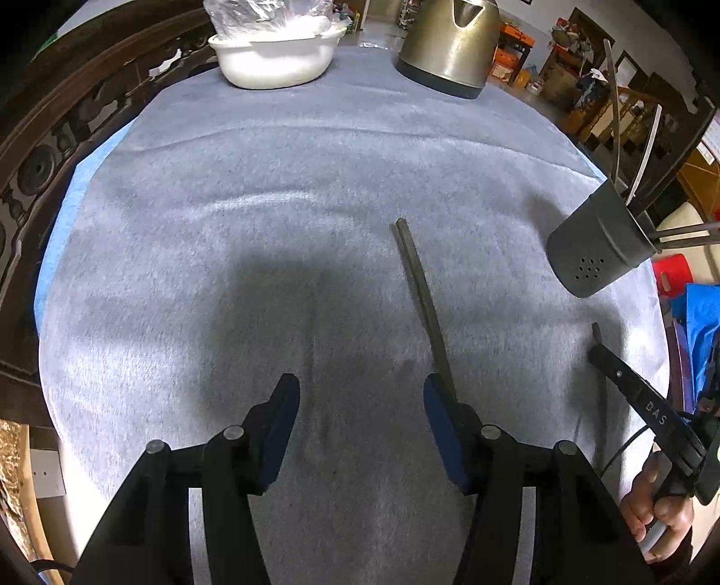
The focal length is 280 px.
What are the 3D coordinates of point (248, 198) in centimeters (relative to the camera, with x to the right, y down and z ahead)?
(-8.1, -8.0, 17.9)

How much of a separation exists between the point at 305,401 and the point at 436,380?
7.0 centimetres

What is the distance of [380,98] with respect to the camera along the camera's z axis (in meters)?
0.27

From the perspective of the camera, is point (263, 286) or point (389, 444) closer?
point (389, 444)

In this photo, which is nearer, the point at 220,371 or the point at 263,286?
the point at 220,371

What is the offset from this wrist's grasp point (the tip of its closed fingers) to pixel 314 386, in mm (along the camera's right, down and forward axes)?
(-24, 7, 11)

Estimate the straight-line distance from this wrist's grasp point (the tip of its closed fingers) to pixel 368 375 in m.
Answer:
0.02

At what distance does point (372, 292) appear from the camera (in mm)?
167

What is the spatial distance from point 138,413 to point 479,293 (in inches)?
9.26

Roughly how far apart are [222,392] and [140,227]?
5.73 inches

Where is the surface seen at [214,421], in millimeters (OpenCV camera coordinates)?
(-78, 61, 125)

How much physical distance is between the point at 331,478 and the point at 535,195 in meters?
0.33

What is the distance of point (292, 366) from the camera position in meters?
0.14

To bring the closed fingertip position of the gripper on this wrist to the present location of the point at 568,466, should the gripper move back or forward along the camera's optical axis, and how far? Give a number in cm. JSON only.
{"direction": "back", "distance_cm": 7.9}

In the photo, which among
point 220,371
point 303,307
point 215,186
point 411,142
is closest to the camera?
point 220,371

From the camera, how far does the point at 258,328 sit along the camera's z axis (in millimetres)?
148

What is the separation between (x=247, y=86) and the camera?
0.24m

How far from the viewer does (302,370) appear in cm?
14.4

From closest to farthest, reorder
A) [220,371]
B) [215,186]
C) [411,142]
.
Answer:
1. [220,371]
2. [215,186]
3. [411,142]

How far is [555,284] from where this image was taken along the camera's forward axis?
0.660 feet

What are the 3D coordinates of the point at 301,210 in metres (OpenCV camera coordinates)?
(-0.040, -0.068, 0.182)

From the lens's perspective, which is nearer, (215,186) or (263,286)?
(263,286)

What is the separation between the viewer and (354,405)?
0.14 meters

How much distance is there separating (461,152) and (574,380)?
0.25m

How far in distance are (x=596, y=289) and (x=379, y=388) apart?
0.712 ft

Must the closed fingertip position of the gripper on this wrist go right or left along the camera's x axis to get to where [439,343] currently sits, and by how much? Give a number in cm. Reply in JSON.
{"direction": "right", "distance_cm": 4.9}

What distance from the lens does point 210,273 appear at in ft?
0.51
